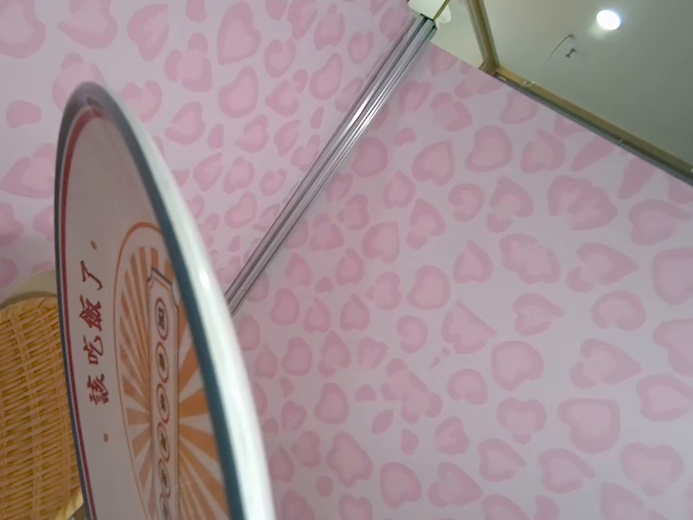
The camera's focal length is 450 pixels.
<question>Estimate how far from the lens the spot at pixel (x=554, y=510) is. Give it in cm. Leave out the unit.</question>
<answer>67.7</answer>
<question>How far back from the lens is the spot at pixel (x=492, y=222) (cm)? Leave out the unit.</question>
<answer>77.9</answer>
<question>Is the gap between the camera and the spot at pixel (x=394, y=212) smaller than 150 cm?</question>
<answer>yes</answer>
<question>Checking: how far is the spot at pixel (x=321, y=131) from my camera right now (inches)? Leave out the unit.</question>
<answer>33.5</answer>
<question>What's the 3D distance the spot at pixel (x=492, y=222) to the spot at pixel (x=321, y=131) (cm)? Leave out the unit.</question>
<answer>33.3</answer>
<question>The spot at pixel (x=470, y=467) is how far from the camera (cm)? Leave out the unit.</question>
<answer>72.6</answer>
